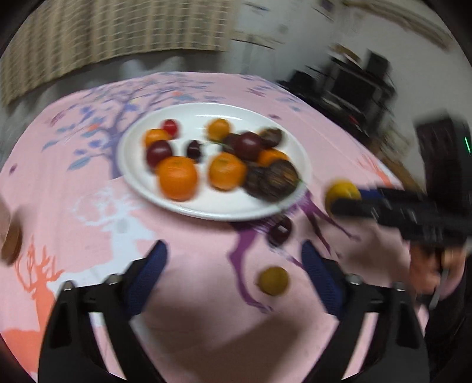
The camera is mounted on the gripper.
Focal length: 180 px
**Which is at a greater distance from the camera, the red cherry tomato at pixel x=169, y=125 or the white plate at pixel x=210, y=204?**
The red cherry tomato

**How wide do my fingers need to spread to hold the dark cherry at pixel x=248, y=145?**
3.2cm

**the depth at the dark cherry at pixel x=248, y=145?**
20.2cm

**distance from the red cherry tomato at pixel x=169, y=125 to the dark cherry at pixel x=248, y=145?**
12.7cm

